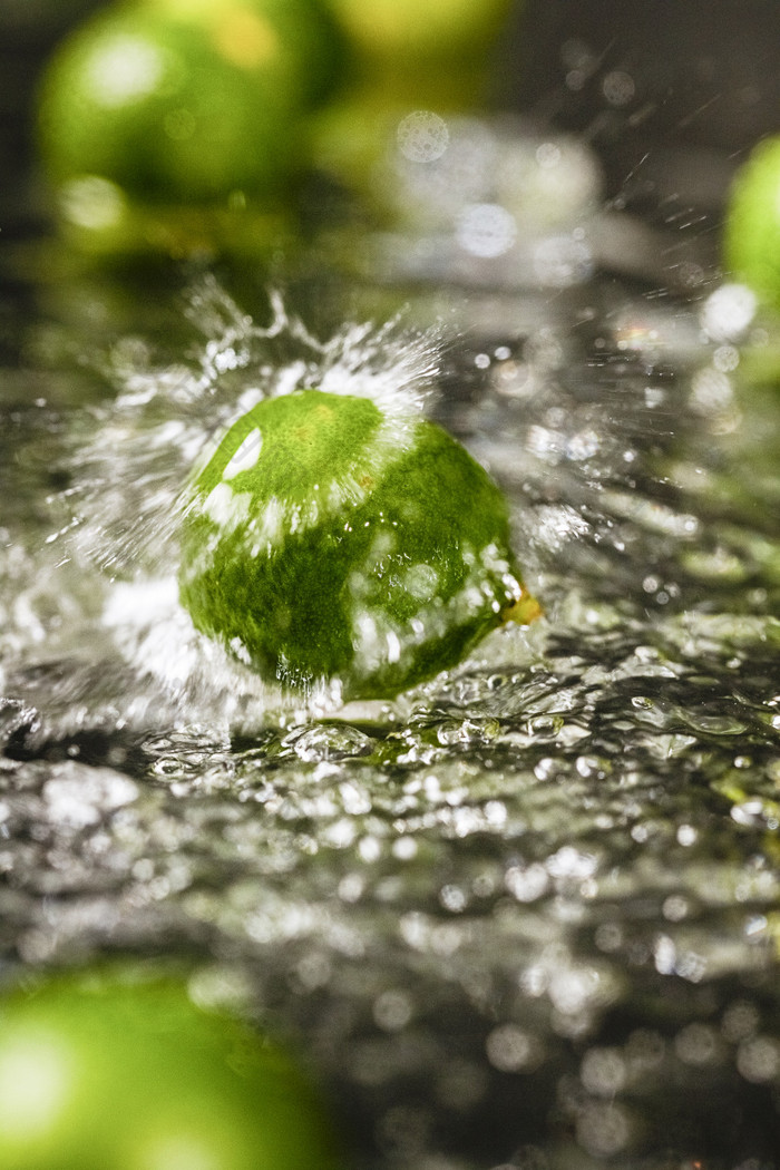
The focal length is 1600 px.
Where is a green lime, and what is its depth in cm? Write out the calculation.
Position in the image: (348, 547)
Opposite edges: (186, 506), (537, 607)
Apparent size = √((537 - 186)² + (607 - 506)²) = 365 px
Actual size ≈ 5.5 cm
Depth = focal length × actual size / apparent size = 1600 × 5.5 / 365 = 24.1 cm
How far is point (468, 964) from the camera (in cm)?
21.7
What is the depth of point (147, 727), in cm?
25.0
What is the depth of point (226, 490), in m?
0.243
